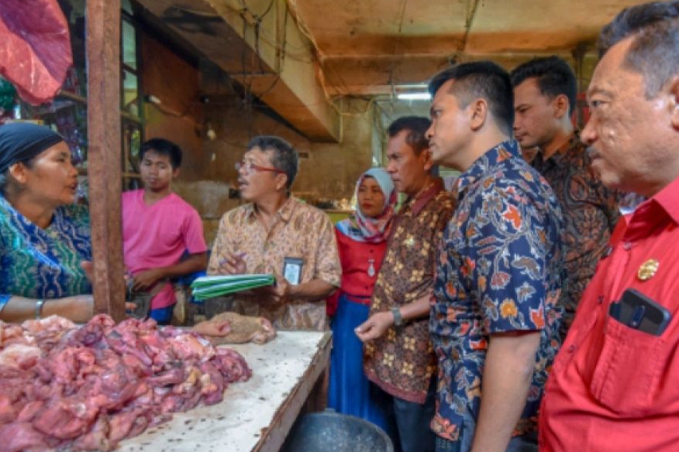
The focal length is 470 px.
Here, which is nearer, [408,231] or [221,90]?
[408,231]

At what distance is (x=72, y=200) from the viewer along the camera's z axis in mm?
2550

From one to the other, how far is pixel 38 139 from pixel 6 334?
3.48 ft

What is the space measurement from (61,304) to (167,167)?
1.96 meters

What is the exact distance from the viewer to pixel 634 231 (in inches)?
40.1

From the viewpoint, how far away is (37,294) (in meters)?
2.28

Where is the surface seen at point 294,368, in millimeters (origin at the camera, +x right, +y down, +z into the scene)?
(-161, 529, 1712)

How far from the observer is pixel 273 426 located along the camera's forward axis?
1277 millimetres

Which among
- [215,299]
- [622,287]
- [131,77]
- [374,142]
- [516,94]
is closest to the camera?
[622,287]

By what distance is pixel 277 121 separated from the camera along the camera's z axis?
8721mm

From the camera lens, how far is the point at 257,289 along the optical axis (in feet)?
9.27

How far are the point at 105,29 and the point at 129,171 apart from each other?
3650 millimetres

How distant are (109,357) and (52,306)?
0.83m

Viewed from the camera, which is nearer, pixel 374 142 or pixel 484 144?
pixel 484 144

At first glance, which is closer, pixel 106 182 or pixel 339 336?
pixel 106 182

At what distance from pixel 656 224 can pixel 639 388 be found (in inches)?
14.3

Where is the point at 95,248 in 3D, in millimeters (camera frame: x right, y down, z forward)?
(-885, 85, 1782)

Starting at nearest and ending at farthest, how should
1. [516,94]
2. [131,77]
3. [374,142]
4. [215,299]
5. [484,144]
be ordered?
[484,144] → [516,94] → [215,299] → [131,77] → [374,142]

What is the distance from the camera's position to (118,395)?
1299 millimetres

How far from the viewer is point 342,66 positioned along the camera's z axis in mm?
7715

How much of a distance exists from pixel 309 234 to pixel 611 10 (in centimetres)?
514

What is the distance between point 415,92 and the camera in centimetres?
778

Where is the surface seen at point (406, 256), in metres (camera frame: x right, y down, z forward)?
(0.37, 0.17, 2.52)
